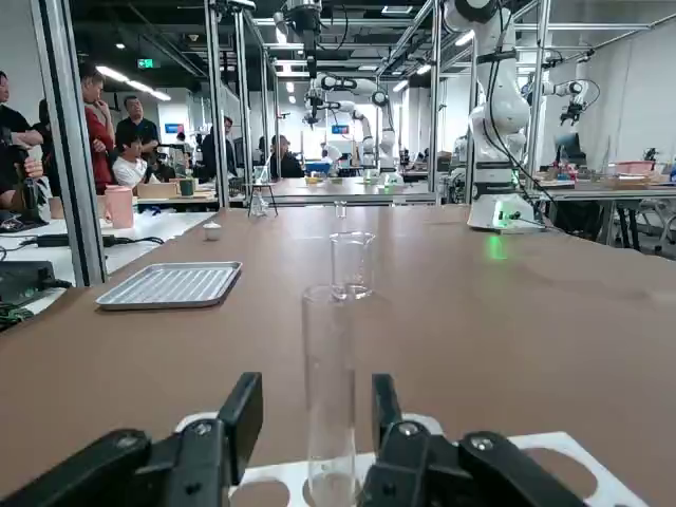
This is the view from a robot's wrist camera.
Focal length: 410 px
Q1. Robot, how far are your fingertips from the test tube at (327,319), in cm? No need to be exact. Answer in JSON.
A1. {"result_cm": 4}

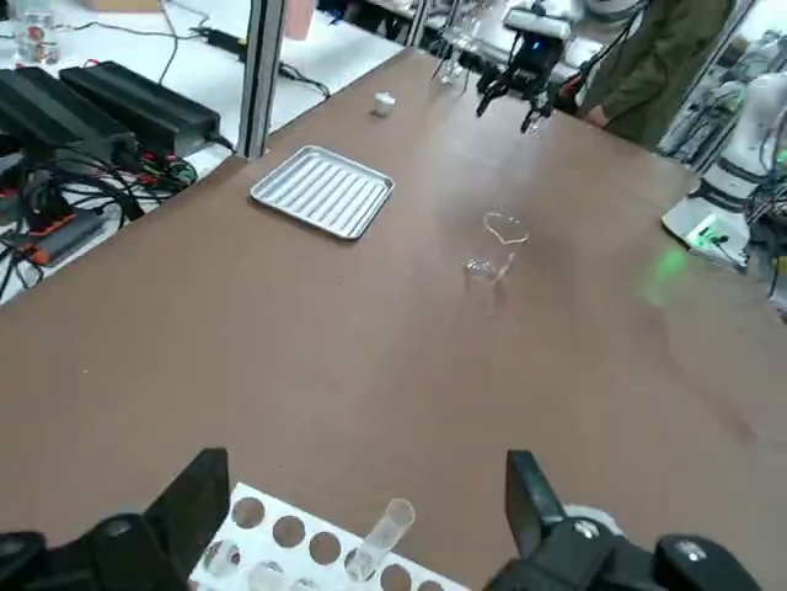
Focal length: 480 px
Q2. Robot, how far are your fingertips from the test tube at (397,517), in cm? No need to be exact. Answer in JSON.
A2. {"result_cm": 17}

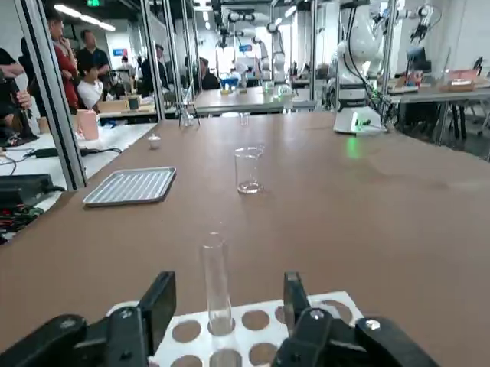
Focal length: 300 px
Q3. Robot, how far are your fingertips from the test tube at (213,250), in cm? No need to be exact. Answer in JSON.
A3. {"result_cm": 5}

